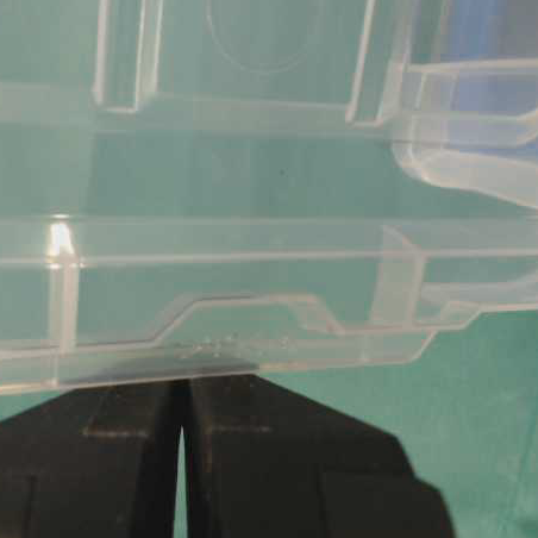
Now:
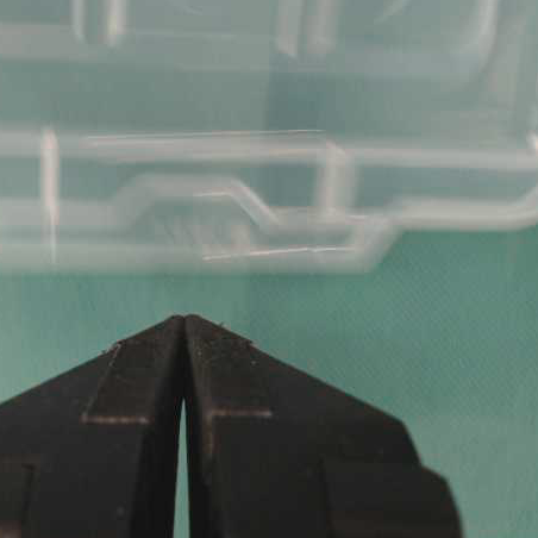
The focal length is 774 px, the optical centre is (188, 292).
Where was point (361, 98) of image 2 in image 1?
[158, 140]
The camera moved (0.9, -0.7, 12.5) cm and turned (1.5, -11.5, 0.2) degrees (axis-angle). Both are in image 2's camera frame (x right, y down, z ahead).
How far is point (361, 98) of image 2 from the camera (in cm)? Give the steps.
Match in image 1: (158, 140)
Lens distortion: small
Without the rotation = (158, 140) rotated by (-1.5, 11.5, -0.2) degrees = (314, 159)
Parallax in y = 159 − 98 = 61 px
Pixels from centre = 159 − 292 = -133 px
Depth = (focal length × move down − pixels from centre × move ahead) / parallax = (774 × (-0.7) − (-133) × 12.5) / 61 = (-541.8 − (-1662.5)) / 61 = 1120.7 / 61 = 18.4 cm
